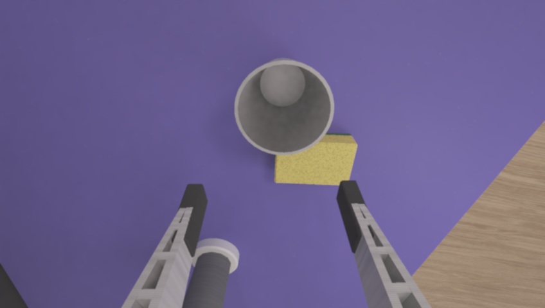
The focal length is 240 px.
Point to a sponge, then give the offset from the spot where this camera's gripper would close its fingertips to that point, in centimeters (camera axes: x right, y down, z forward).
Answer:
(319, 162), offset (6.2, -1.2, 17.2)

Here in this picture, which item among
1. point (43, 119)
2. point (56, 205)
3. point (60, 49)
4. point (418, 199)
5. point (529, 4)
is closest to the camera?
point (529, 4)

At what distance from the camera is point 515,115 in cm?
30.6

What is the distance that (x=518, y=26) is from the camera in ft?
0.839

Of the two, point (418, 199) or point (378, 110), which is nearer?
point (378, 110)

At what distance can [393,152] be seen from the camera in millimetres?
339

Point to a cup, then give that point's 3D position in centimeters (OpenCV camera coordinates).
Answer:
[284, 107], at (1.5, -5.9, 30.0)

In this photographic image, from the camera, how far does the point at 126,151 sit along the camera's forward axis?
1.144 feet

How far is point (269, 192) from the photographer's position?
38.1 centimetres

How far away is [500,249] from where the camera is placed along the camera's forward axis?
1700 mm

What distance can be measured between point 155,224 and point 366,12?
452mm

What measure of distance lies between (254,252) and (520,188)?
1.804 m

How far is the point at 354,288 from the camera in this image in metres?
0.513

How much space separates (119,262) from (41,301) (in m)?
0.292

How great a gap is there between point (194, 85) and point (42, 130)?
0.236 meters

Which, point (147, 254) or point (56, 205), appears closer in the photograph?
point (56, 205)

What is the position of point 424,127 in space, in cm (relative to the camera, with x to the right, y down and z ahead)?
(20.4, -3.6, 31.8)

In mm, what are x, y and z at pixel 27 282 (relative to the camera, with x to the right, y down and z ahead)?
(-548, 287, 530)

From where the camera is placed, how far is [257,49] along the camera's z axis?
27.4 centimetres
